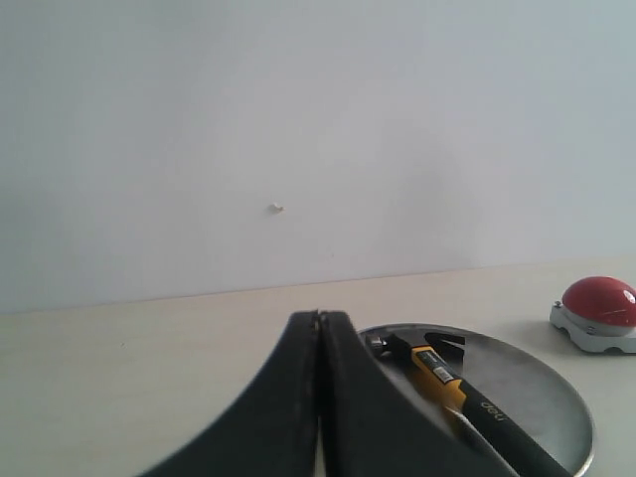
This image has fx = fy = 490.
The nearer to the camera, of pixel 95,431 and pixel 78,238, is pixel 95,431.
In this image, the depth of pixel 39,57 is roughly 554 mm.
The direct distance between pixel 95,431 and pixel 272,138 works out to 389 mm.
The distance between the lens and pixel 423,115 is 695 mm.
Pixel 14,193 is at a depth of 594 mm.
